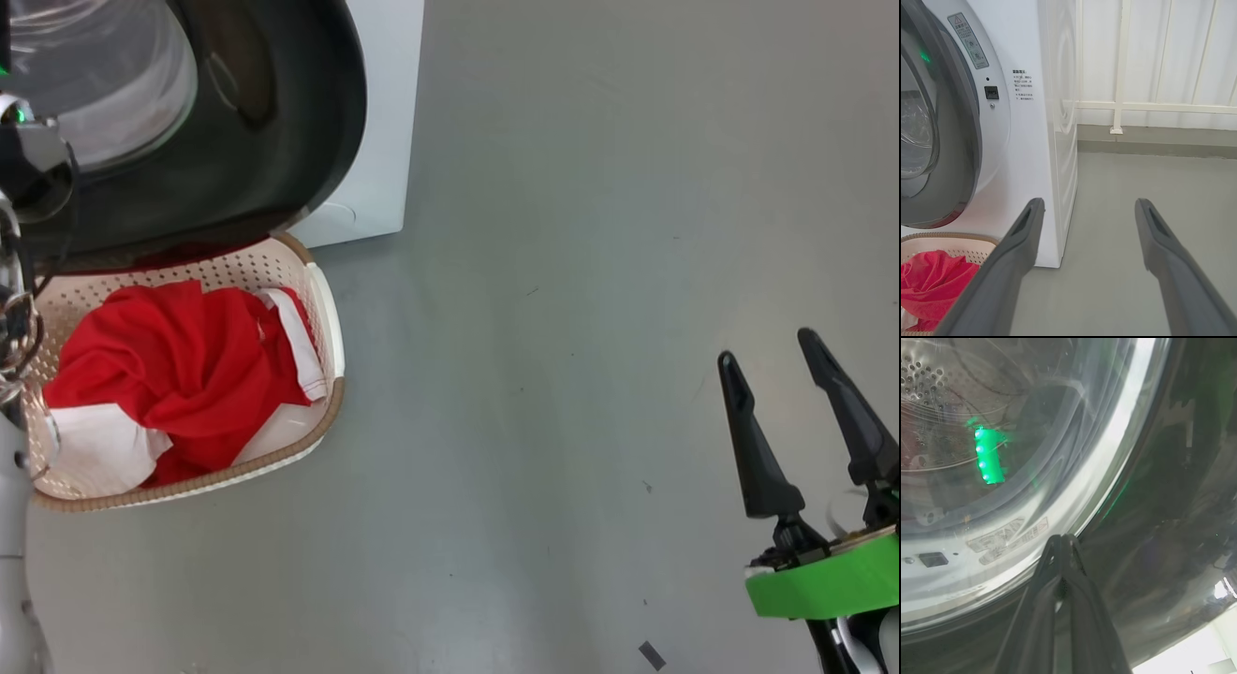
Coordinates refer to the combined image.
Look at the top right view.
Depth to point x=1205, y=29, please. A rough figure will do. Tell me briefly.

The z-distance from the camera to point x=1205, y=29 is 118 cm.

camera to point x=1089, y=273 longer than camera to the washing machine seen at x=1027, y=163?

Yes.

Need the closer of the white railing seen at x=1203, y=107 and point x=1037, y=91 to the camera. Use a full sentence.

Checking the white railing seen at x=1203, y=107 against point x=1037, y=91, the one with less depth is point x=1037, y=91.

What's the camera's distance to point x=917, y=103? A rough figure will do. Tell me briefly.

The camera sees point x=917, y=103 at a depth of 47 cm.

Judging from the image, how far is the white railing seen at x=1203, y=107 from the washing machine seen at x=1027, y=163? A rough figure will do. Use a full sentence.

The white railing seen at x=1203, y=107 and the washing machine seen at x=1027, y=163 sit about 120 cm from each other.

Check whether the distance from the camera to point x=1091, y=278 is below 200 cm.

Yes.

